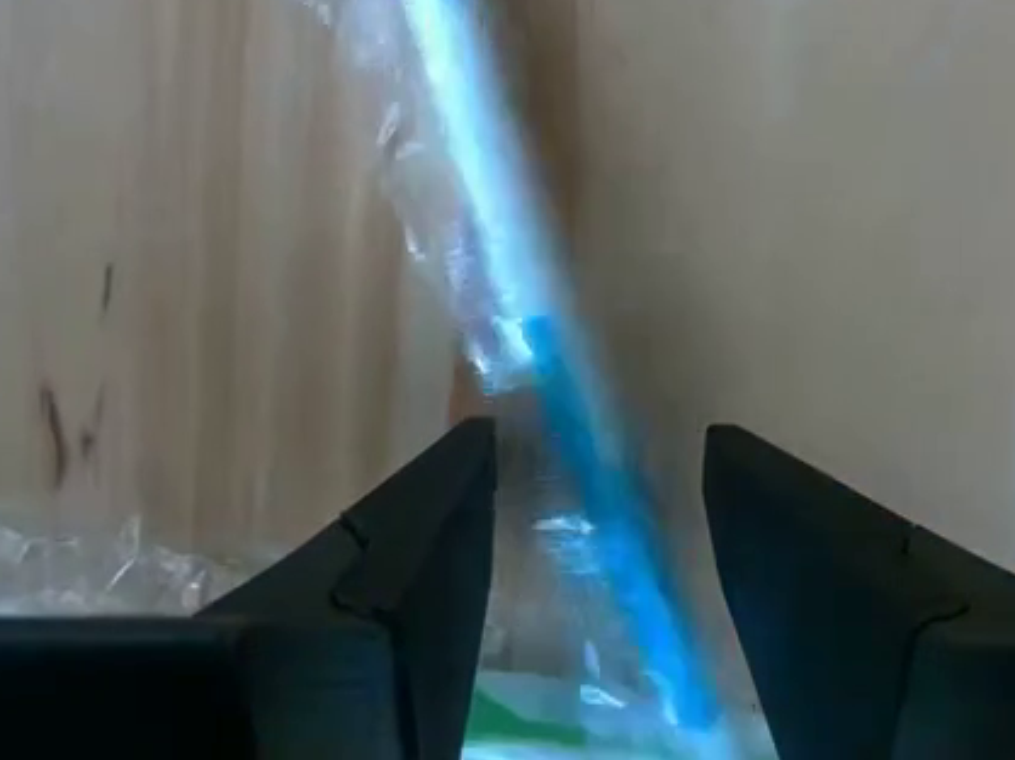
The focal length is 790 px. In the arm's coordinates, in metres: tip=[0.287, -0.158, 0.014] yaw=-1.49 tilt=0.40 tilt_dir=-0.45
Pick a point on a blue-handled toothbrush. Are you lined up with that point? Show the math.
Blue-handled toothbrush: pixel (518, 326)
Where the gripper would land: (595, 467)
Error right in the picture: about -0.011 m
Error up in the picture: about 0.020 m
Picture right, in the arm's axes = (cos(yaw), sin(yaw)) = (cos(-1.49), sin(-1.49)) = (0.081, -0.997)
Picture up, in the arm's axes = (-sin(yaw), cos(yaw)) = (0.997, 0.081)
Move = error right * picture right + error up * picture up = -0.011 * (0.081, -0.997) + 0.020 * (0.997, 0.081) = (0.019, 0.013) m
Goal = tip + move = (0.287, -0.158) + (0.019, 0.013) = (0.306, -0.145) m
Distance to move = sqrt(0.019^2 + 0.013^2) = 0.023 m
Lined up (within 0.02 m)? 0.023 >= 0.02, so no
